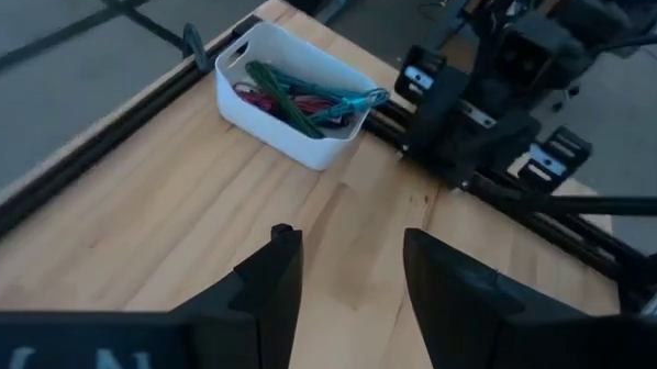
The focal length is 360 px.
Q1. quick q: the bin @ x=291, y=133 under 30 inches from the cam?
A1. Yes

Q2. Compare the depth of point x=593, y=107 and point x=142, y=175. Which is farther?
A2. Point x=593, y=107

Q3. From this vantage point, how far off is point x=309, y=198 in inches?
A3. 18.2 inches

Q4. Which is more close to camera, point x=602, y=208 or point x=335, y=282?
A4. Point x=335, y=282

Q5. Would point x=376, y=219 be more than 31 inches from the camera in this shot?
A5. No

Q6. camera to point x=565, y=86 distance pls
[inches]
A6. 12.2 inches

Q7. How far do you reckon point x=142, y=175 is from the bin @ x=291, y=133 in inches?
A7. 7.1 inches

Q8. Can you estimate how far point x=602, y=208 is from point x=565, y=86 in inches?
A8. 10.9 inches

